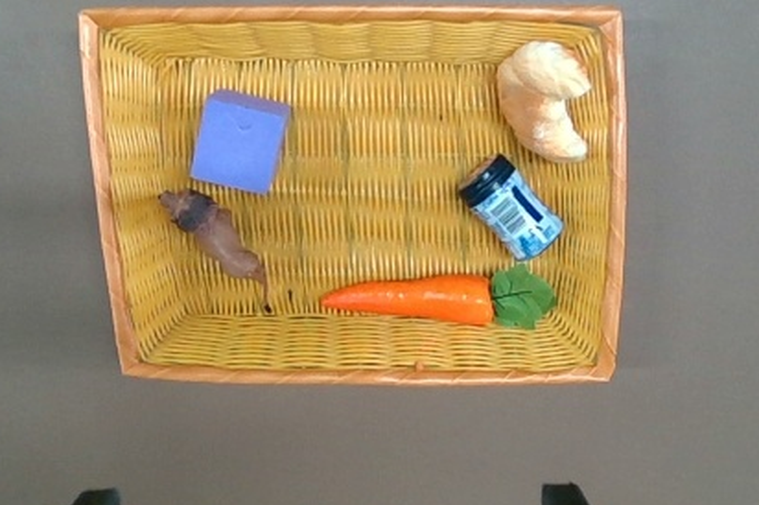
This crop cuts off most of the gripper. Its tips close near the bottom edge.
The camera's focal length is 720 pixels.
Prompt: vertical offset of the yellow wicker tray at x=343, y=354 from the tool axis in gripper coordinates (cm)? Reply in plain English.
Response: The gripper should go 8.3 cm down.

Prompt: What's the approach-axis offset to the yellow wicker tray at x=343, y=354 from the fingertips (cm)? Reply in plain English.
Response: Roughly 40.8 cm.

